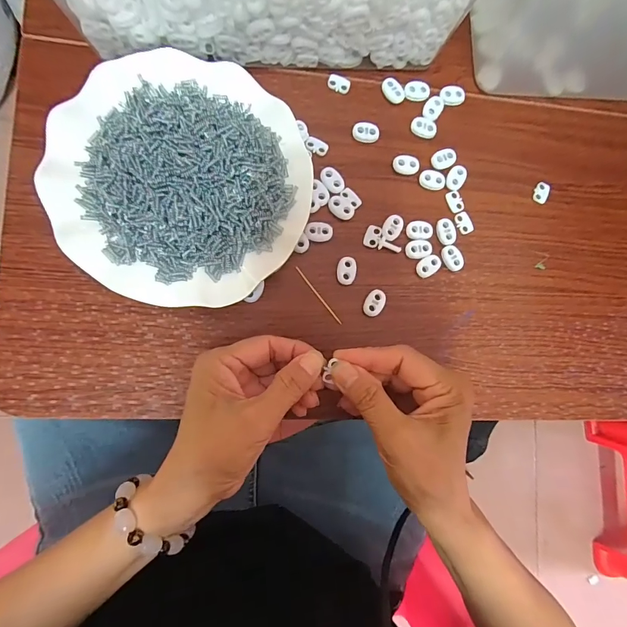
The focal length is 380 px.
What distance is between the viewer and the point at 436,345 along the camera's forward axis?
313 millimetres

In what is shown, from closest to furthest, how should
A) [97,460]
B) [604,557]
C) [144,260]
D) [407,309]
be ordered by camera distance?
1. [144,260]
2. [407,309]
3. [97,460]
4. [604,557]

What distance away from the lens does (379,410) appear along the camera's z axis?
0.227 meters

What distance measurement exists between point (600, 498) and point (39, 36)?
4.093 ft

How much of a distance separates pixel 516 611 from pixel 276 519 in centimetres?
21.4

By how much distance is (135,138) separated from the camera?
0.922 ft

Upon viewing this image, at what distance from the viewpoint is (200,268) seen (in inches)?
11.25

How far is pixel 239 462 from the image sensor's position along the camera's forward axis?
21.3cm

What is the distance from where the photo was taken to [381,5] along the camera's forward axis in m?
0.268

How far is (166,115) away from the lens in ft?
0.931

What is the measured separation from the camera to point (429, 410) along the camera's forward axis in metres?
0.230

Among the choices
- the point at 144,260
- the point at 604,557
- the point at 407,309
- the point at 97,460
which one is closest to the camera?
the point at 144,260

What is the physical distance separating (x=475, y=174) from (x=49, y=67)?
36.4cm

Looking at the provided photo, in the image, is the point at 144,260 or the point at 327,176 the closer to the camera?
the point at 144,260

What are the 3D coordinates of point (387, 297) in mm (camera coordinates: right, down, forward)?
(62, -13, 311)

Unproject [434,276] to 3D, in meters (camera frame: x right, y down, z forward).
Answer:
(0.104, -0.031, 0.318)

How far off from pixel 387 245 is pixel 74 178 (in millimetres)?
238

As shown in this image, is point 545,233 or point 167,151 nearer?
point 167,151

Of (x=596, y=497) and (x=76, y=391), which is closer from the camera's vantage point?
(x=76, y=391)

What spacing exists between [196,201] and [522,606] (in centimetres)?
37.4

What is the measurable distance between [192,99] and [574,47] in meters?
0.348

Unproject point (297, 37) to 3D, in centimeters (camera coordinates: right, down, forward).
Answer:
(-1.1, -21.1, 29.8)

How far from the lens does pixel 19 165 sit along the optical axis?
300 millimetres
